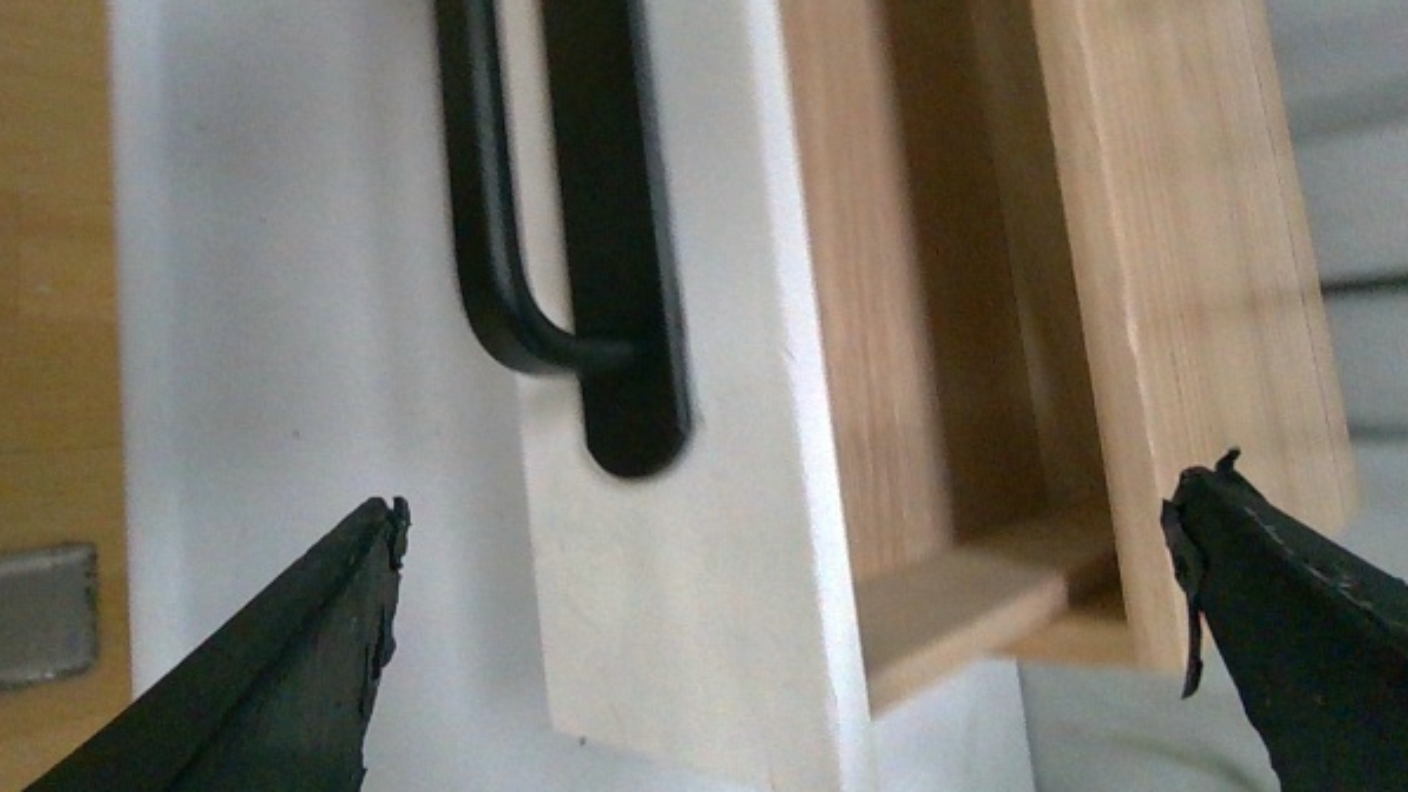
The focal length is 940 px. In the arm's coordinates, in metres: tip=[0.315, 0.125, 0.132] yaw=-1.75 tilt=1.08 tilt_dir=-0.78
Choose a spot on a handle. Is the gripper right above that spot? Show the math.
Handle: at (626, 352)
Going straight down, the gripper lands at: (75, 533)
Error right in the picture ≈ 0.032 m
Error up in the picture ≈ 0.030 m
Picture right, in the arm's axes = (cos(yaw), sin(yaw)) = (cos(-1.75), sin(-1.75)) = (-0.178, -0.984)
Picture up, in the arm's axes = (-sin(yaw), cos(yaw)) = (0.984, -0.178)
Move = error right × picture right + error up × picture up = 0.032 × (-0.178, -0.984) + 0.030 × (0.984, -0.178) = (0.024, -0.037) m
Target = tip + move = (0.315, 0.125) + (0.024, -0.037) = (0.339, 0.088) m
Length of the move = √(0.024² + (-0.037)²) = 0.044 m
Lined up (within 0.02 m)? 0.044 ≥ 0.02, so no
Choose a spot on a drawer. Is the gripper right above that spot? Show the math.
Drawer: at (991, 251)
Going straight down, the gripper lands at: (75, 533)
Error right in the picture ≈ 0.247 m
Error up in the picture ≈ 0.113 m
Picture right, in the arm's axes = (cos(yaw), sin(yaw)) = (cos(-1.75), sin(-1.75)) = (-0.178, -0.984)
Picture up, in the arm's axes = (-sin(yaw), cos(yaw)) = (0.984, -0.178)
Move = error right × picture right + error up × picture up = 0.247 × (-0.178, -0.984) + 0.113 × (0.984, -0.178) = (0.067, -0.263) m
Target = tip + move = (0.315, 0.125) + (0.067, -0.263) = (0.382, -0.138) m
Length of the move = √(0.067² + (-0.263)²) = 0.271 m
Lined up (within 0.02 m)? 0.271 ≥ 0.02, so no
